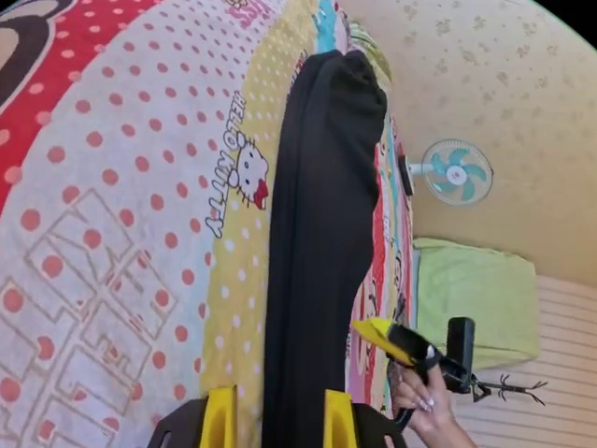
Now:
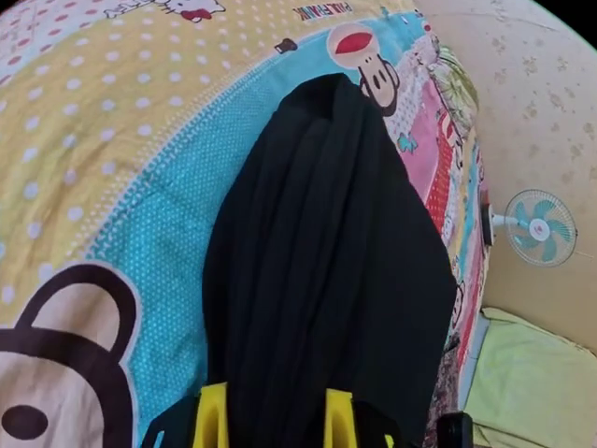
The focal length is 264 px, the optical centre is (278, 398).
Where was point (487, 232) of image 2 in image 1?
[407, 185]
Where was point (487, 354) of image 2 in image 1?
[425, 282]
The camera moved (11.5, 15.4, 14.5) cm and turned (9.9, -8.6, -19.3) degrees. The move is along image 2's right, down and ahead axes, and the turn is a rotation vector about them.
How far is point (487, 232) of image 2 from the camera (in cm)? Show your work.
Match in image 1: (407, 185)
Lens distortion: too large to triangulate
Estimated depth: about 77.5 cm
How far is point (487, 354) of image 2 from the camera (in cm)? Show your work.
Match in image 1: (425, 282)
Lens distortion: too large to triangulate
Estimated depth: about 139.3 cm
